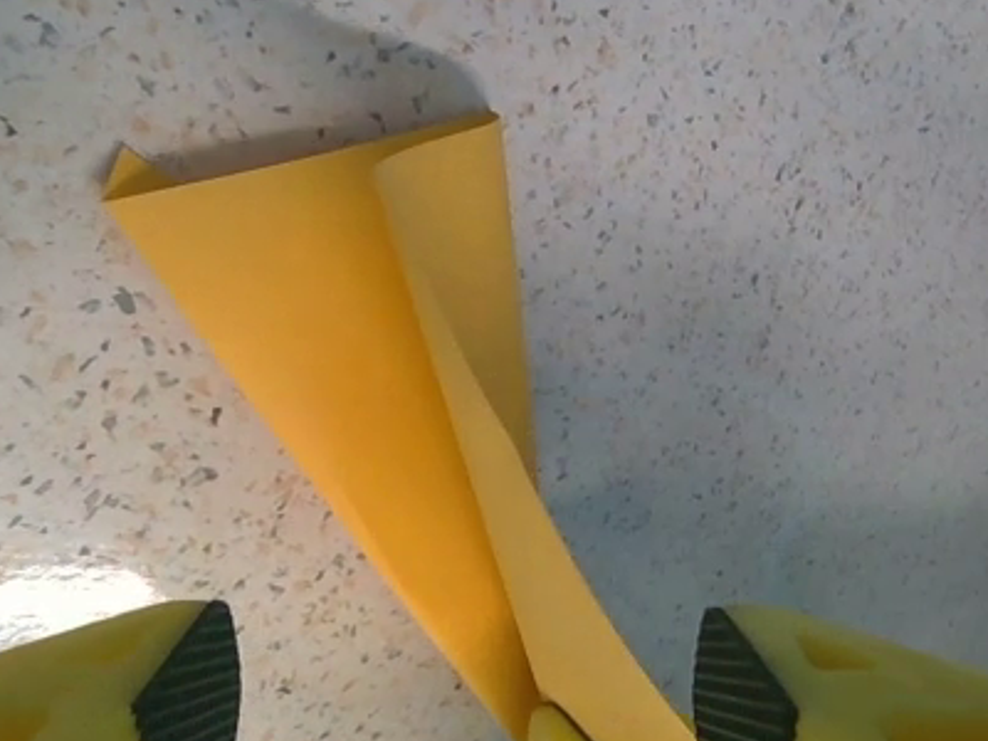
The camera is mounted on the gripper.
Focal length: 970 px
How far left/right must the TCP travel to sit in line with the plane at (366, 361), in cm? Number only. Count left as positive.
+2.0
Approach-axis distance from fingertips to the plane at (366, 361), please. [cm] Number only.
9.8
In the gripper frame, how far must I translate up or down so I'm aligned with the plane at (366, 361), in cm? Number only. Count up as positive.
-2.6
